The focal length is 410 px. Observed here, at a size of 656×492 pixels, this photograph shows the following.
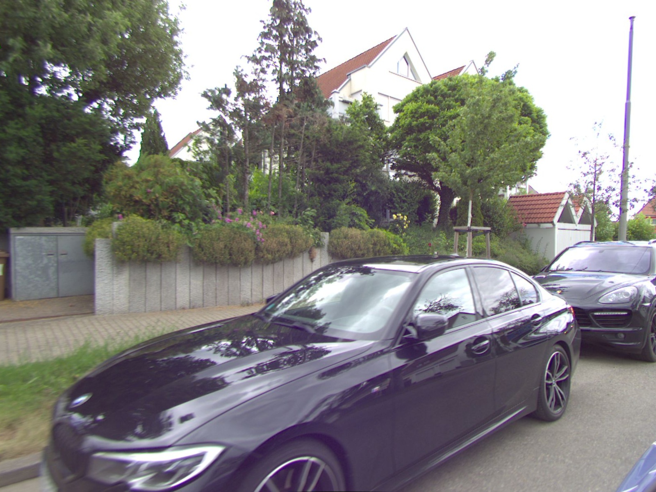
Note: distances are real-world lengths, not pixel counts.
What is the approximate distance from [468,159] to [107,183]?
7.33 m

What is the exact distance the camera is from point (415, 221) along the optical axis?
1770 cm

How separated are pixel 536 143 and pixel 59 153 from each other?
16.0m

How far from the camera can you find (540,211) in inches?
733

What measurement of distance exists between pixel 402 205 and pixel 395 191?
26.2 inches

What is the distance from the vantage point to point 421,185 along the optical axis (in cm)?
1772

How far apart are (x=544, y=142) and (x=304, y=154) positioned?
1182 centimetres

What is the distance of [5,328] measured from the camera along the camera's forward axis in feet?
19.6

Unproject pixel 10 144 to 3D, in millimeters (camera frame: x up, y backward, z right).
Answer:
(1880, -7967, -6091)

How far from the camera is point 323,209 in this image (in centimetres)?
1085

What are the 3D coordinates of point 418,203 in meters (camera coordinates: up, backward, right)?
(1.74, -17.33, 3.91)

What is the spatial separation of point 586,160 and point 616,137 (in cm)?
106

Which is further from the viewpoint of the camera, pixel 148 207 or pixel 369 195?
pixel 369 195

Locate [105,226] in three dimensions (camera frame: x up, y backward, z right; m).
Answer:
(0.33, -7.27, -3.90)

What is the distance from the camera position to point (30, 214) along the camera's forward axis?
7.77m

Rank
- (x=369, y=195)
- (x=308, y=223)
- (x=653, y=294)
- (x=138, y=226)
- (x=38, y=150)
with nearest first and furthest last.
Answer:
(x=653, y=294) < (x=138, y=226) < (x=38, y=150) < (x=308, y=223) < (x=369, y=195)

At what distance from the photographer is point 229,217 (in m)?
8.99

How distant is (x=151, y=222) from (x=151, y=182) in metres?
1.14

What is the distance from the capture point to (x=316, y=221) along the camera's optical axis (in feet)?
35.3

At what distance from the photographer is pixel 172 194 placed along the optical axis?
8.22 m

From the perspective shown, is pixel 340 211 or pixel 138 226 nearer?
pixel 138 226

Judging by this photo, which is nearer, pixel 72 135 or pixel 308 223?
pixel 72 135

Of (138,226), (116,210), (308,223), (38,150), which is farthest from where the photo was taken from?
(308,223)
